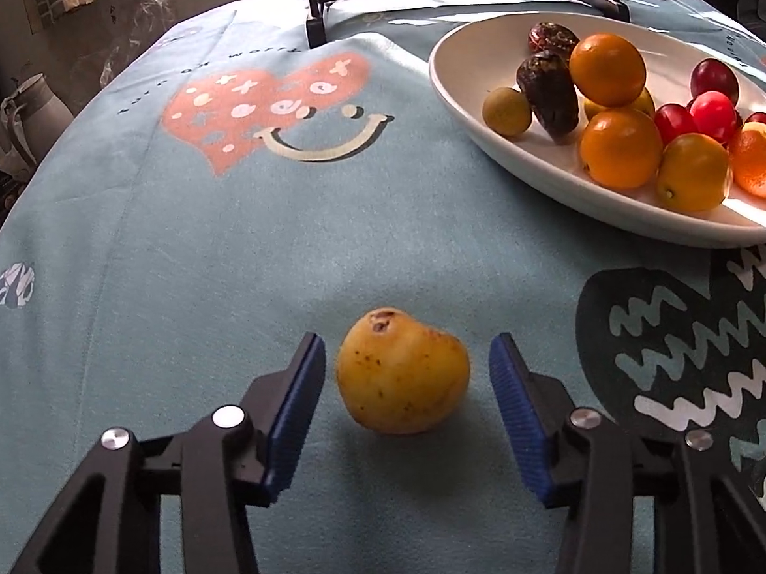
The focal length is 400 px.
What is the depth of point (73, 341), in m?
0.134
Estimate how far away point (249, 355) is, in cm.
13.6
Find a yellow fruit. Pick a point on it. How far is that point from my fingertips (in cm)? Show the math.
Where the fingertips would meet: at (405, 342), depth ≈ 13.1 cm
Yellow fruit: at (404, 373), depth ≈ 10.2 cm
Forward = object depth − fingertip depth = 10.2 − 13.1 = -2.9 cm
Right of the fingertips ≈ 0.0 cm
Down from the fingertips ≈ 0.1 cm
Total distance = √(forward² + right² + down²) = √((-2.9)² + 0.0² + 0.1²) = 2.9 cm
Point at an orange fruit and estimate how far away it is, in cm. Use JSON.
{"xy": [621, 147], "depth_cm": 15.2}
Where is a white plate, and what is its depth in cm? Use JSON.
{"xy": [476, 58], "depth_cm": 25.1}
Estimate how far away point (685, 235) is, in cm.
12.3
